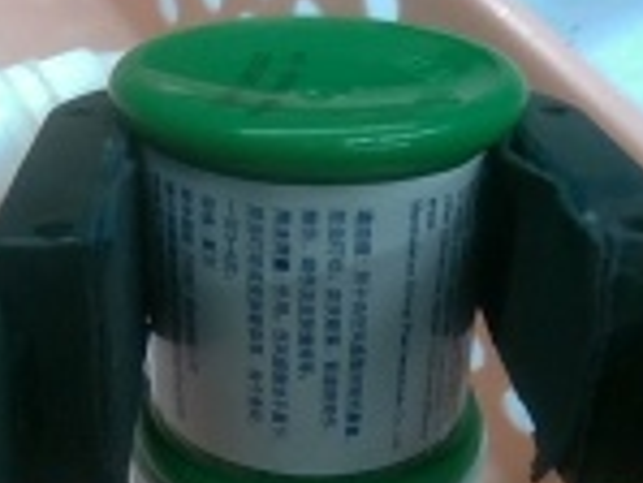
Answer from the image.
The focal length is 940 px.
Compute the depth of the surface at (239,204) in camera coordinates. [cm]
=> The depth is 8.8 cm.
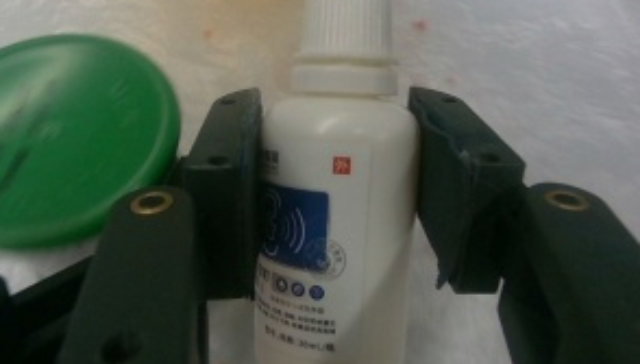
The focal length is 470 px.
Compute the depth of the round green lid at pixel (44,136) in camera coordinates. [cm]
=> The depth is 7.1 cm.
